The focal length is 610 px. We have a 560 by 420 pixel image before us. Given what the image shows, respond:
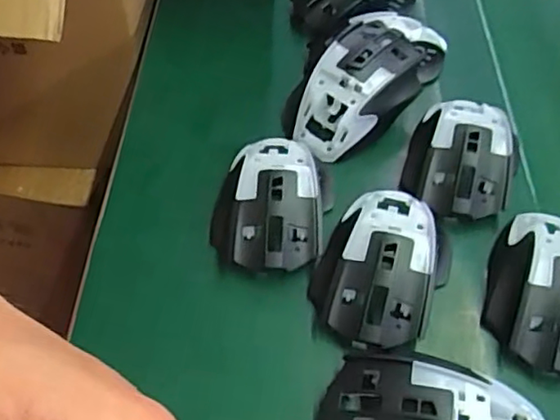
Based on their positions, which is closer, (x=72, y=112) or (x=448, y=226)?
(x=448, y=226)

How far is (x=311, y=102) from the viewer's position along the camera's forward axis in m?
0.443

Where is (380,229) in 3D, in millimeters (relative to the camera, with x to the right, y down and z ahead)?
(61, 12, 371)

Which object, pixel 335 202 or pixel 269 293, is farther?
pixel 335 202

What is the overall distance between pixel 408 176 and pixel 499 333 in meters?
0.125

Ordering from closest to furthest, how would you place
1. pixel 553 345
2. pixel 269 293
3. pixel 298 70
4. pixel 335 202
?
1. pixel 553 345
2. pixel 269 293
3. pixel 335 202
4. pixel 298 70

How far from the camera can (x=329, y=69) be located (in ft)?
1.439

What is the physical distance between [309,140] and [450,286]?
0.146m

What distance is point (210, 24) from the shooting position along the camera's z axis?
1.812ft

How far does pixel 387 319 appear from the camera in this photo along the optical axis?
349 mm

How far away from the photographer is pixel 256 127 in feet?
1.544

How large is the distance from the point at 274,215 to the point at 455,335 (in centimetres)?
13.1

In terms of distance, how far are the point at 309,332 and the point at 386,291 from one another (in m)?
0.055

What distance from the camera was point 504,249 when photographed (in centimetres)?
37.7

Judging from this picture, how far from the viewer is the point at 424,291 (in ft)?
1.154

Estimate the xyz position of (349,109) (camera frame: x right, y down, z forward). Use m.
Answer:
(0.049, -0.071, 0.431)

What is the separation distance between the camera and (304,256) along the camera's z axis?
0.384m

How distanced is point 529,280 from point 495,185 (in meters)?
0.078

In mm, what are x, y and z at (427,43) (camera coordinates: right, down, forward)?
(117, -131, 481)

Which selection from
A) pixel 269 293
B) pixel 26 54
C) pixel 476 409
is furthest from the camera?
pixel 26 54

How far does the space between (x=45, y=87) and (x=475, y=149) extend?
41.8cm

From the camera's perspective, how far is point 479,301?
372 mm

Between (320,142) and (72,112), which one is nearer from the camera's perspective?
(320,142)
